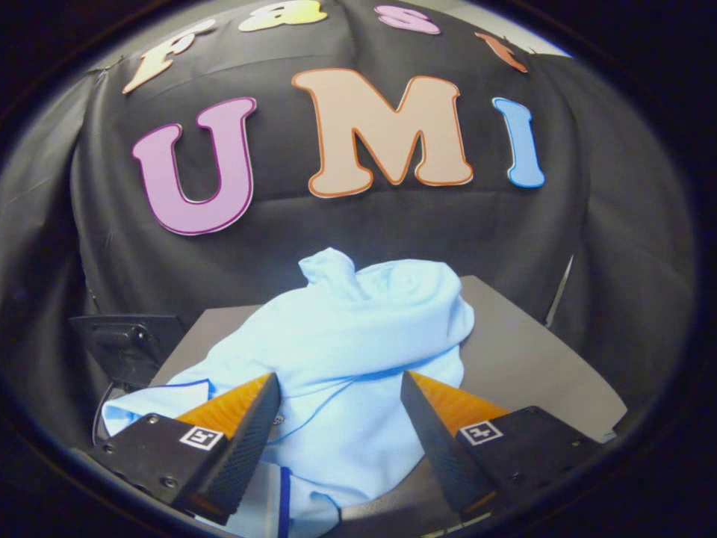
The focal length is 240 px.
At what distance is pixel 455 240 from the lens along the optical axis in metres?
0.504

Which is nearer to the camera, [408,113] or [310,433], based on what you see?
[310,433]

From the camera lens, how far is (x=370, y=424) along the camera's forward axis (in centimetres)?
11.6

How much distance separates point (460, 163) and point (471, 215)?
133mm

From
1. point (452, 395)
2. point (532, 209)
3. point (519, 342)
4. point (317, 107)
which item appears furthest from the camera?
point (532, 209)

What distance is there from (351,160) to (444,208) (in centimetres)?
21.9

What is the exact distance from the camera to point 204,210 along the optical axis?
41.6 cm

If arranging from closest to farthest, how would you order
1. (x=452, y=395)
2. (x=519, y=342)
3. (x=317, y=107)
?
(x=452, y=395) < (x=519, y=342) < (x=317, y=107)

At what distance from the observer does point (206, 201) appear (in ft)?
1.340

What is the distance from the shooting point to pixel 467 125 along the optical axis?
1.298 ft

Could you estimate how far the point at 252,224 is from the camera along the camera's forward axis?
17.50 inches

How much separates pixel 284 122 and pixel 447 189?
1.163 ft

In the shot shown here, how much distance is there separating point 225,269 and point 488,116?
71.1 centimetres

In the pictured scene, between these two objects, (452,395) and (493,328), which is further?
(493,328)

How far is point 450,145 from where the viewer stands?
0.412 m

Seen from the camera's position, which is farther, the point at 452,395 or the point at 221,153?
the point at 221,153

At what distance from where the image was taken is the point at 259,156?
1.268 feet

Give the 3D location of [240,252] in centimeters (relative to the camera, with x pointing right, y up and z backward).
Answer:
(-24.2, 4.2, -46.4)

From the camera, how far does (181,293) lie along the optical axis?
479 millimetres

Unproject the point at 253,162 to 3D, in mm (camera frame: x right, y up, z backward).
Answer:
(-193, 232, -389)

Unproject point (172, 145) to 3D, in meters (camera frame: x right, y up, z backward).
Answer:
(-0.381, 0.306, -0.332)

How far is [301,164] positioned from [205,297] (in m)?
0.405

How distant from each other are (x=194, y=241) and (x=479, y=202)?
0.627m
